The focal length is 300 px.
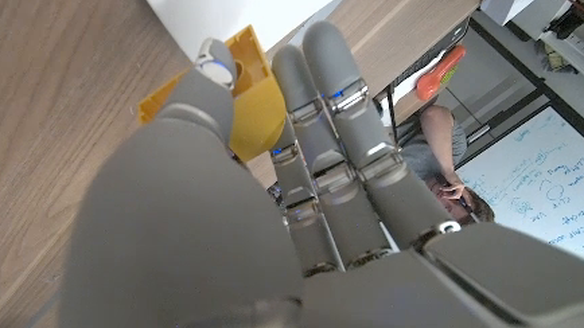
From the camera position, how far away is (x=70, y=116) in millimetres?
214

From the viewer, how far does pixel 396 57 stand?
49.6 centimetres

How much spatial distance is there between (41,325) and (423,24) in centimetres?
77.3

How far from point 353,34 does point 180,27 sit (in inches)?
9.04

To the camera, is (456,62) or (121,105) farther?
(456,62)

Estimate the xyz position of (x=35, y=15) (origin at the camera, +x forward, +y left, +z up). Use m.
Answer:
(0.159, 0.146, 0.078)

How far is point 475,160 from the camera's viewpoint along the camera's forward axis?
1893mm

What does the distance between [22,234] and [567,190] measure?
2.223 m

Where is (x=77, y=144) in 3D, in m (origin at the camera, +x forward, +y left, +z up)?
(0.236, 0.186, 0.016)

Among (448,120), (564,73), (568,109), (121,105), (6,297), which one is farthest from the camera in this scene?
(564,73)

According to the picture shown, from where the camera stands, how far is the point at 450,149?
1.340 metres

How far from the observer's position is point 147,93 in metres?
0.247

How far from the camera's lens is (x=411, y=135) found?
59.36 inches

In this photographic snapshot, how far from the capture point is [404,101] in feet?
3.625

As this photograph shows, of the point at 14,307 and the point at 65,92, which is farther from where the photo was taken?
the point at 14,307

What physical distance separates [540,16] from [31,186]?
2281 millimetres

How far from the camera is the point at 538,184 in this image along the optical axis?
1.789m
